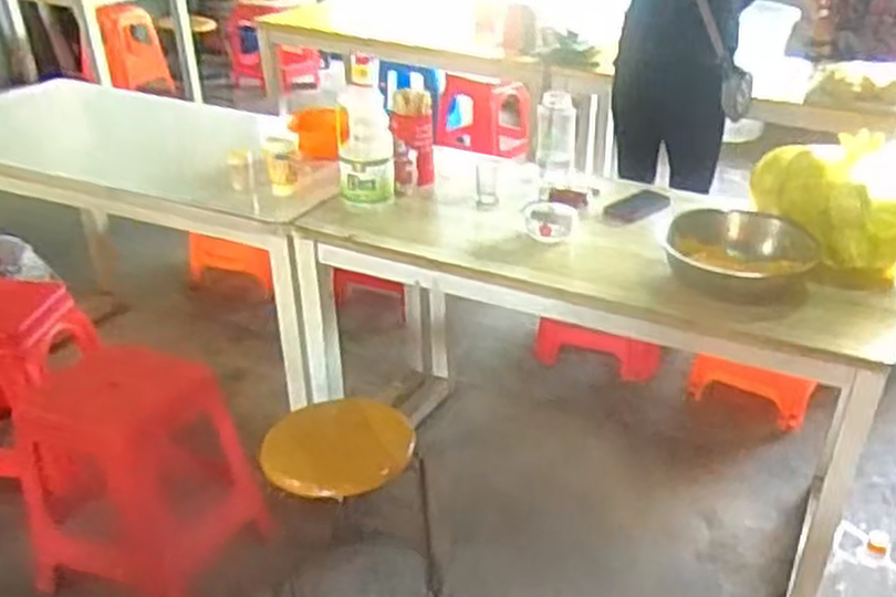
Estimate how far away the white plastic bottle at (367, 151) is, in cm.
175.4
